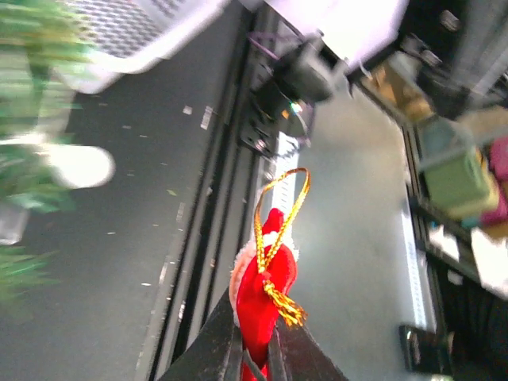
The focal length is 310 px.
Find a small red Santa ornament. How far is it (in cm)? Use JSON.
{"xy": [263, 275], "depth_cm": 6.6}
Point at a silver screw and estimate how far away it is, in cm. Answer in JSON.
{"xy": [450, 21], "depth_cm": 15.5}
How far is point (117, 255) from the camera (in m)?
0.31
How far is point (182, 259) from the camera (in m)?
0.35
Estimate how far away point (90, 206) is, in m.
0.31
